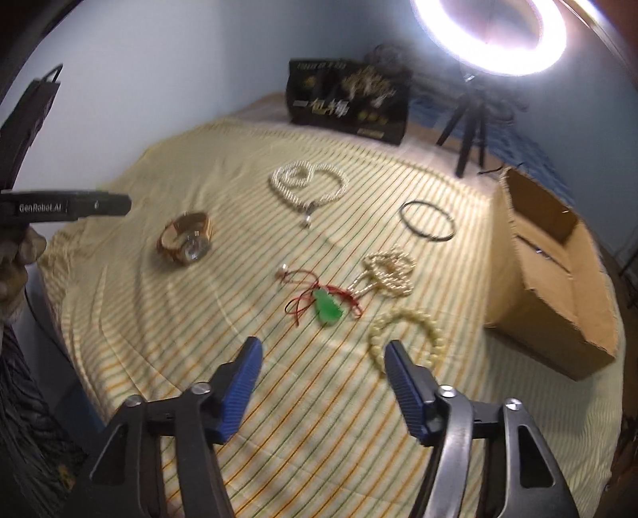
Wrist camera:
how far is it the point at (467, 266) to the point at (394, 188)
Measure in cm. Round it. 14 cm.
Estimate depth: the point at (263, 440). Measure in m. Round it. 0.13 m.
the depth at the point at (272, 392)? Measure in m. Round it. 0.15 m.
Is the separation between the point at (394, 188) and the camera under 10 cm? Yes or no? No.
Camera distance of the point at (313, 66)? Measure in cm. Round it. 33 cm.
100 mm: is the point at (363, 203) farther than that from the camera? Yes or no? Yes.
